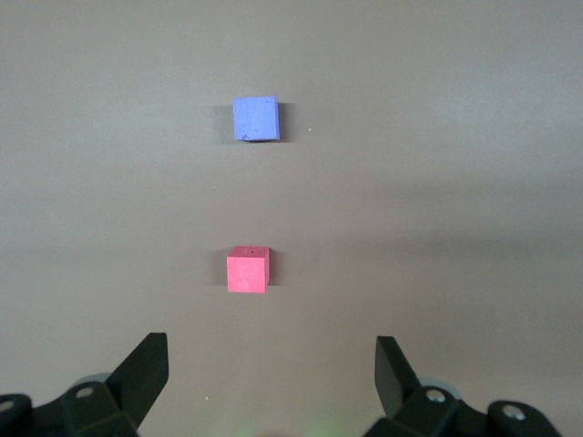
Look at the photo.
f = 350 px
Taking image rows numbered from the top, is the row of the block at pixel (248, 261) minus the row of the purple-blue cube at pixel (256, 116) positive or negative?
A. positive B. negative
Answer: A. positive
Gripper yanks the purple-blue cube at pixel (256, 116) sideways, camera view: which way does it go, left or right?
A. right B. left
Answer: A. right
